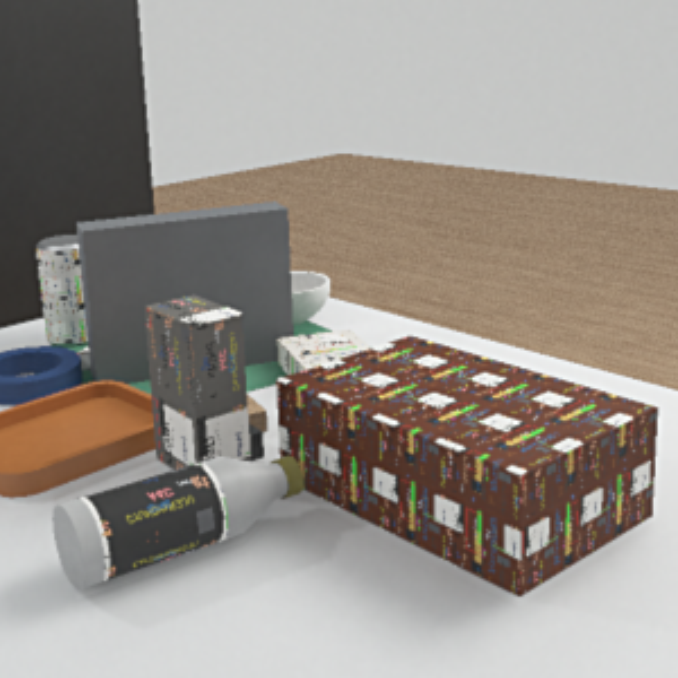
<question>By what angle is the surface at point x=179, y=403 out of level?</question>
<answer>approximately 90 degrees</answer>
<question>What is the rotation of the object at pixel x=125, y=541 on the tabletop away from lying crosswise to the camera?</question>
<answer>approximately 35 degrees</answer>
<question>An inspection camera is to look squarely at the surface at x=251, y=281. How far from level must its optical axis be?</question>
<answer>approximately 0 degrees</answer>
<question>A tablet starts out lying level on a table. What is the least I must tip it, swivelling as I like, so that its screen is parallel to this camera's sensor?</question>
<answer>approximately 71 degrees</answer>
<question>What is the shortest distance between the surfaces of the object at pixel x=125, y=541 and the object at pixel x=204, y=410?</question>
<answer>approximately 4.6 centimetres</answer>
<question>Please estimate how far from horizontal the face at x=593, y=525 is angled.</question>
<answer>approximately 90 degrees</answer>
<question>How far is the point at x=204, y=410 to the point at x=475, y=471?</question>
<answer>approximately 24.0 centimetres</answer>
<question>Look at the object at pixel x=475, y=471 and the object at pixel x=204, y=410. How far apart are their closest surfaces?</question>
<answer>approximately 2.9 centimetres</answer>
